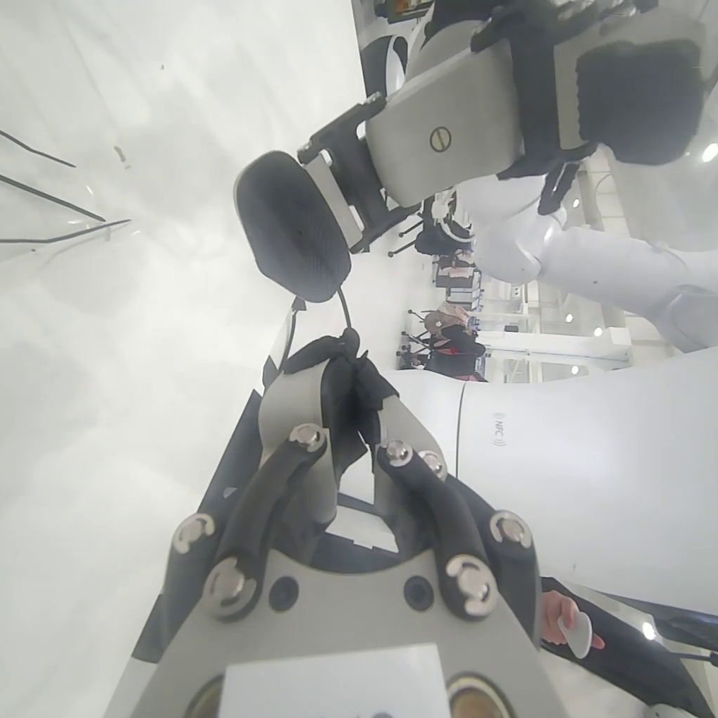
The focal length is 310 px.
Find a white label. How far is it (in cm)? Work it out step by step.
Location: (385, 696)
Endpoints: (222, 694), (446, 694)
Size in pixels = 446 - 222 = 224 px
True size ~ 3.3 cm
Distance from the camera = focal length * true size / size in pixels = 310 * 3.3 / 224 = 4.6 cm
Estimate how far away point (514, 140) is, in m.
0.115
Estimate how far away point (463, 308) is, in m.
4.423
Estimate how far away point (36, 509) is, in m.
0.173
